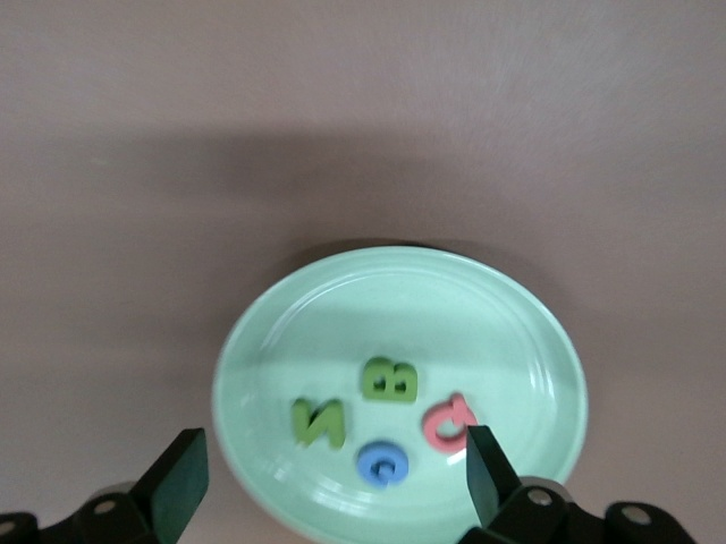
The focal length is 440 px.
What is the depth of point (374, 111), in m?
0.210
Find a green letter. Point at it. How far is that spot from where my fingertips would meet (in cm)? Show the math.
Where the fingertips would meet: at (336, 433), depth: about 16.4 cm
Green letter: at (311, 424), depth: about 26.3 cm
Forward = object depth - fingertip depth = 26.3 - 16.4 = 9.9 cm
Right of the fingertips: about -2.2 cm
Down from the fingertips: about 3.1 cm
Straight-line distance = sqrt(forward^2 + right^2 + down^2) = sqrt(9.9^2 + (-2.2)^2 + 3.1^2) = 10.6 cm
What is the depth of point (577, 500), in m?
0.276
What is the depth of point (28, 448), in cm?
29.6
